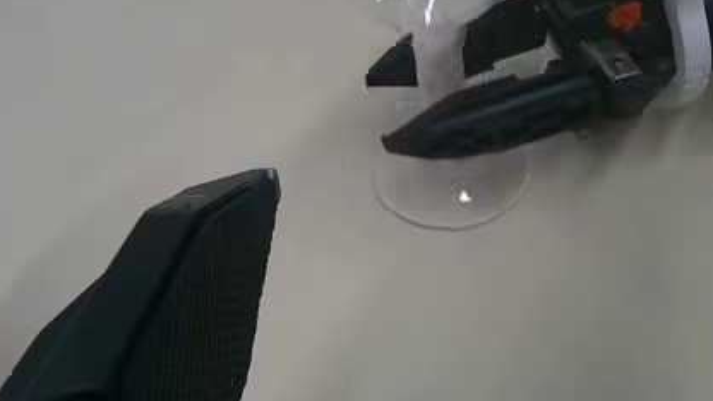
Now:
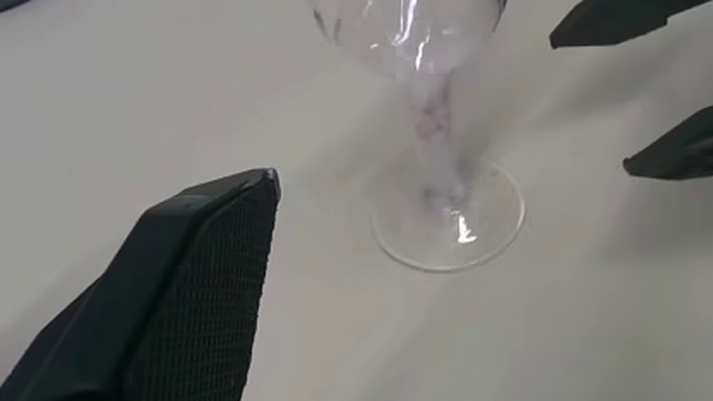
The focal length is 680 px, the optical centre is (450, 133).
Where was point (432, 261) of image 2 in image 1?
[438, 217]
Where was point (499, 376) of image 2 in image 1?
[516, 329]
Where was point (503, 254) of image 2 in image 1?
[509, 207]
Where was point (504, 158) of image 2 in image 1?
hidden
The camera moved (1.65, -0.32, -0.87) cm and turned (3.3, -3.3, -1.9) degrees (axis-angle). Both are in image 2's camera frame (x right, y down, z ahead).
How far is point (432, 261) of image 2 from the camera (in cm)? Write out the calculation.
In image 1: (438, 217)
Lens distortion: small
Without the rotation = (438, 217) rotated by (-3.3, 3.3, 1.9) degrees = (474, 257)
Shift in x = 474 - 432 = 42 px
Pixels from centre = 474 - 450 = 24 px
Depth = (focal length · move right - pixels from centre · move ahead) / shift = (680 · 1.65 - 24 · (-0.87)) / 42 = (1122 - (-20.88)) / 42 = 1142.88 / 42 = 27.2 cm
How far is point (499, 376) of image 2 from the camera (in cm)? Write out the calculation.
In image 1: (516, 329)
Lens distortion: small
Without the rotation = (516, 329) rotated by (-3.3, 3.3, 1.9) degrees = (550, 377)
Shift in x = 550 - 499 = 51 px
Pixels from centre = 550 - 450 = 100 px
Depth = (focal length · move right - pixels from centre · move ahead) / shift = (680 · 1.65 - 100 · (-0.87)) / 51 = (1122 - (-87)) / 51 = 1209 / 51 = 23.7 cm
